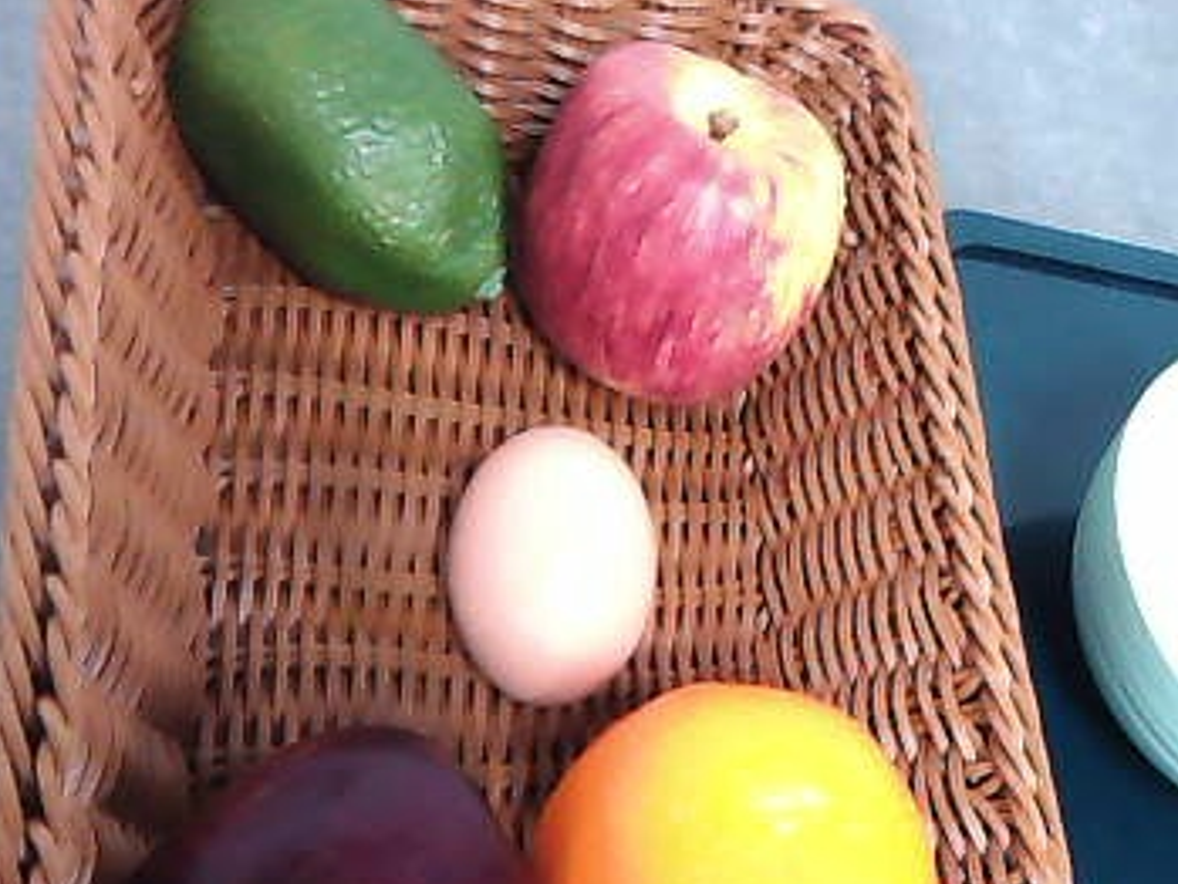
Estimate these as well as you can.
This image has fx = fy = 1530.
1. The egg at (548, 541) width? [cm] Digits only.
4.3
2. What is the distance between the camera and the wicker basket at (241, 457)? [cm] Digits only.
33.0
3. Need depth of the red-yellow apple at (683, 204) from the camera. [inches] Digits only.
12.6
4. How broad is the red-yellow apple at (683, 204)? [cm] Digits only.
6.7
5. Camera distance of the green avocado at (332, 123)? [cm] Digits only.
31.4
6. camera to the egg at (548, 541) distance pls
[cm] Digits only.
30.9
